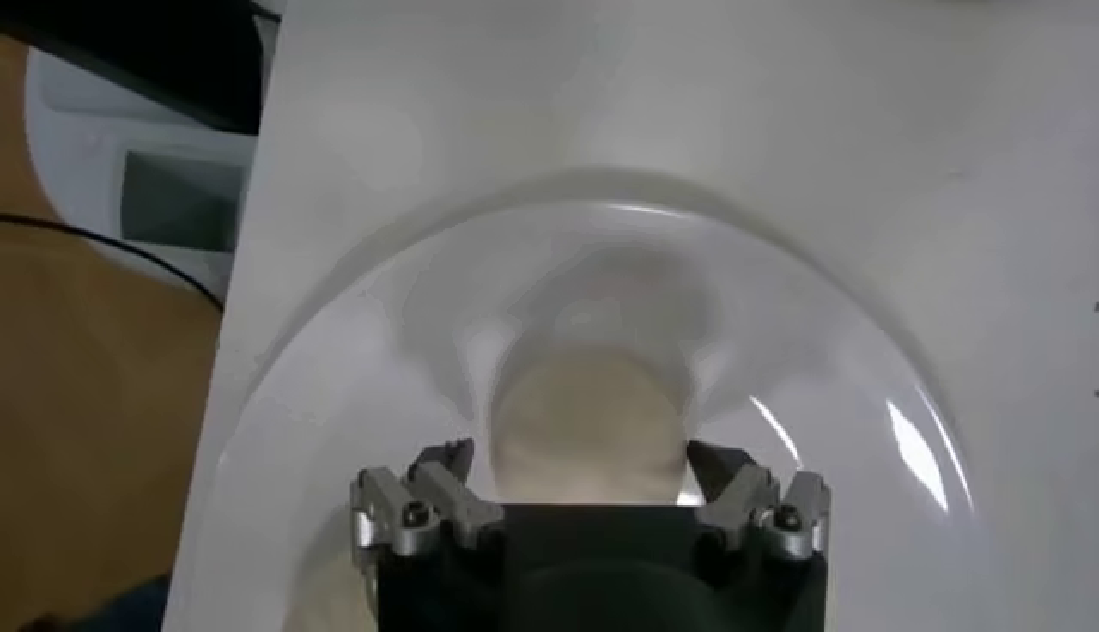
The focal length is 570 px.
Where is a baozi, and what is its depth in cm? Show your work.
Position in the image: (591, 421)
Edge pixels: (491, 425), (684, 425)
Size in pixels = 684 - 491 = 193 px
Real size ~ 8.3 cm
Distance = focal length * real size / size in pixels = 570 * 8.3 / 193 = 24.5 cm
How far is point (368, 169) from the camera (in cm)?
26.4
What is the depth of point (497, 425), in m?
0.25
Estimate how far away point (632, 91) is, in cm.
26.8
